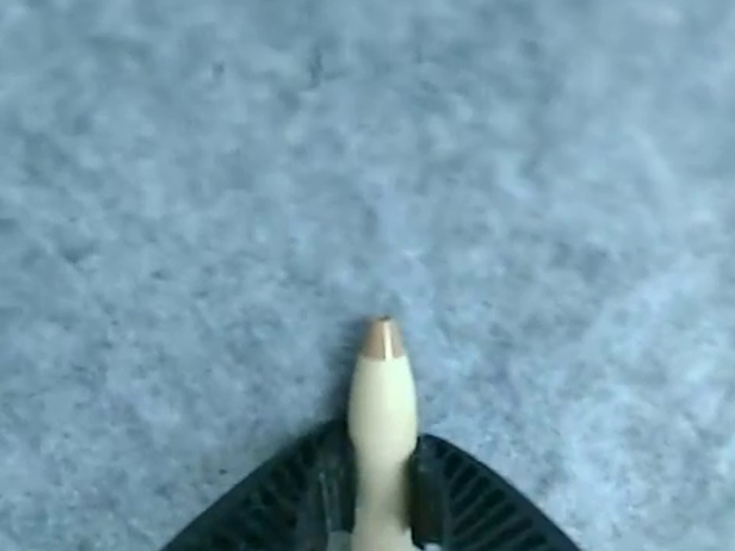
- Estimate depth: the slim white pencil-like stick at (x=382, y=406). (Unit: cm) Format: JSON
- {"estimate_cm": 10.6}
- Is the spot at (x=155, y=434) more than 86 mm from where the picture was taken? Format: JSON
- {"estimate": true}
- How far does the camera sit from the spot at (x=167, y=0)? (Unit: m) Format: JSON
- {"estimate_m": 0.094}
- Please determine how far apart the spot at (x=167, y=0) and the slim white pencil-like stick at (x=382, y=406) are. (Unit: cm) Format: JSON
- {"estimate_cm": 6.3}
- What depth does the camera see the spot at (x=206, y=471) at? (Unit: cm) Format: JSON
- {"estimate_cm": 11.7}
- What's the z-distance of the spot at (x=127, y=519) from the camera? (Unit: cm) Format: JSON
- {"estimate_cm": 12.1}
